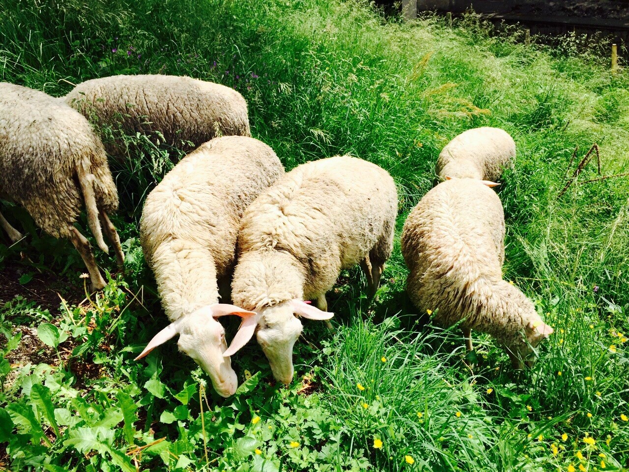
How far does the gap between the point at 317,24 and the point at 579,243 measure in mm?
4594

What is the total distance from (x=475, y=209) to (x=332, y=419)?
2021 mm

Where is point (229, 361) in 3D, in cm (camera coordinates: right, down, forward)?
(-51, 75, 237)

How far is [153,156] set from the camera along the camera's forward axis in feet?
11.1

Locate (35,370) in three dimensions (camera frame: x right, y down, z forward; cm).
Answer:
(-166, 80, 237)

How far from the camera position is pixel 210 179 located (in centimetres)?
302

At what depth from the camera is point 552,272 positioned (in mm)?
3393

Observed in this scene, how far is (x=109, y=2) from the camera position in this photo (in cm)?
446

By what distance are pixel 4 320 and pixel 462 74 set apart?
22.6 ft

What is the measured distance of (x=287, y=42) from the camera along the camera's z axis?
17.3 feet

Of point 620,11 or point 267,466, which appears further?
point 620,11

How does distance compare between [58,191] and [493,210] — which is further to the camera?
[493,210]

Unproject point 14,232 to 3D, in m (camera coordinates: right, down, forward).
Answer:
(-2.40, -0.03, 3.20)

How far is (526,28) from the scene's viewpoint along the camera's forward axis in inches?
379

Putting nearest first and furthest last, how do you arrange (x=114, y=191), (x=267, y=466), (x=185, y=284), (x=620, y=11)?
(x=267, y=466) < (x=185, y=284) < (x=114, y=191) < (x=620, y=11)

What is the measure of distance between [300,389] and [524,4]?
37.0 ft

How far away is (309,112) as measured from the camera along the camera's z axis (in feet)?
14.5

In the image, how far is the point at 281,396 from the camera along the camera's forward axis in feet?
8.20

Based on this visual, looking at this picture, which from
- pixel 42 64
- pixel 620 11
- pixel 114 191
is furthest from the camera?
pixel 620 11

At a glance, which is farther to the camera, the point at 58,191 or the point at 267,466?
the point at 58,191

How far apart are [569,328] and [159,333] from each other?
2.77 meters

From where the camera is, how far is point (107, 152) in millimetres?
3428

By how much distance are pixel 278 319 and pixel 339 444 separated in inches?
30.1
